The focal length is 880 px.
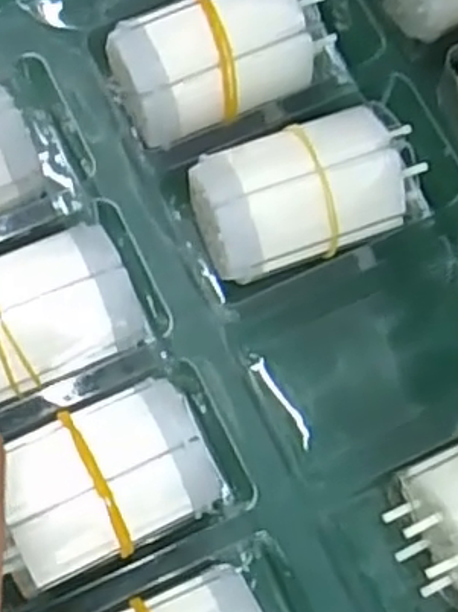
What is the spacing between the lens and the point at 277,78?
273mm

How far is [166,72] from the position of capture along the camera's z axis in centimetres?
25.9

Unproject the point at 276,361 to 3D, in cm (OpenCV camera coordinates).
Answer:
(1.4, 1.7, 27.5)

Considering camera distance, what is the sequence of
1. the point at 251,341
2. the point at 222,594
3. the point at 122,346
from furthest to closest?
the point at 251,341 > the point at 122,346 > the point at 222,594

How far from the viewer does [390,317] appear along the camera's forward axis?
0.922 feet

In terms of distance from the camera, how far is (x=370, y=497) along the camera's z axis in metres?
0.26

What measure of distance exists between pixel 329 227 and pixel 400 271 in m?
0.04

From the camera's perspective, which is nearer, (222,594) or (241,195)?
(222,594)

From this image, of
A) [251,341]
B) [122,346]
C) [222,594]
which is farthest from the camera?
[251,341]

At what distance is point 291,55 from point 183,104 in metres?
0.04

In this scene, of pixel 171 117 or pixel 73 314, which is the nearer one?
pixel 73 314

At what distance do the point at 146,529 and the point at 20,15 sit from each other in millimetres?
158

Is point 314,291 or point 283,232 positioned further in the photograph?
point 314,291

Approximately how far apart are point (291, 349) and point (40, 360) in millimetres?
81

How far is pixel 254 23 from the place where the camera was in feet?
0.90

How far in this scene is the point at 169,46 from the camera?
10.24 inches

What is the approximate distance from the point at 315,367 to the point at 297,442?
0.079ft

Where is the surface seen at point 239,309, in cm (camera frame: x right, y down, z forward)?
(0.3, 0.1, 28.0)

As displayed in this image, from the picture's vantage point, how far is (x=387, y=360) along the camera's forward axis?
277mm

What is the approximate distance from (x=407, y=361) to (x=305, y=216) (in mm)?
59

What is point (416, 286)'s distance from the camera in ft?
0.93

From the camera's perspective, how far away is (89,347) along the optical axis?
242 millimetres

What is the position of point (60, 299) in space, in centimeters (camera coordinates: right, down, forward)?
(-4.6, -0.2, 23.7)
